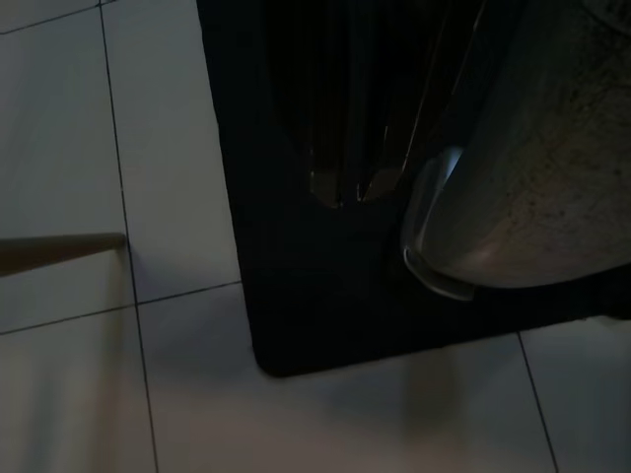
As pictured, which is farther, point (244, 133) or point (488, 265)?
point (244, 133)

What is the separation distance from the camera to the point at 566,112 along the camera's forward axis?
0.341 ft

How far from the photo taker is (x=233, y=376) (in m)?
0.560

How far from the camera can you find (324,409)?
53.9 cm

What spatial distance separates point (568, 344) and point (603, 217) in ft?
1.612

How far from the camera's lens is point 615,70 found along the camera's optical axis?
89 millimetres

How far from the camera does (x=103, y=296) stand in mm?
599

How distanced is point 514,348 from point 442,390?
4.43 inches

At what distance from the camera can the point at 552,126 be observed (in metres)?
0.109

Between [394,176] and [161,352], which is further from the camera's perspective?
[161,352]

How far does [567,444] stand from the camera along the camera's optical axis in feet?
1.649

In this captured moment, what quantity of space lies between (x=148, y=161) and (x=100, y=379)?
34.4cm

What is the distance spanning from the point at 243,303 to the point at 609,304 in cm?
50.1

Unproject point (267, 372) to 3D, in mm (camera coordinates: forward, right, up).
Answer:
(555, -68, -186)

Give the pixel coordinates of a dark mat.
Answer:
(296,197)

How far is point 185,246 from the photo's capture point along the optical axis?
594mm

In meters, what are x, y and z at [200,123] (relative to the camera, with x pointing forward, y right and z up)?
(0.619, -0.183, 0.189)
